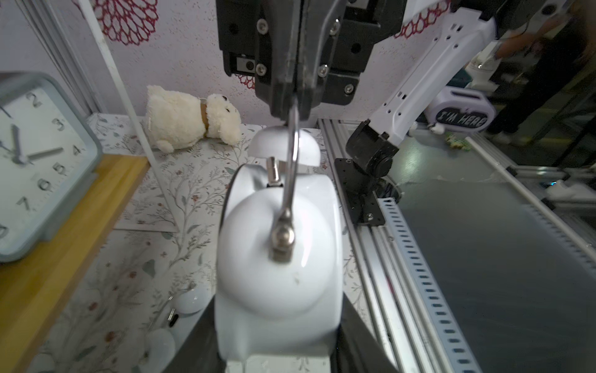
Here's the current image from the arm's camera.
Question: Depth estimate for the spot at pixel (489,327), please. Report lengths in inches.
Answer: 12.9

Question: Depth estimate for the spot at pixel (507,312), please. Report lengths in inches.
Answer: 13.6

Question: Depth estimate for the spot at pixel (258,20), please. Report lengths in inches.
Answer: 4.6

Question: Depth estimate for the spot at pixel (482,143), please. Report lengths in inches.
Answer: 27.7

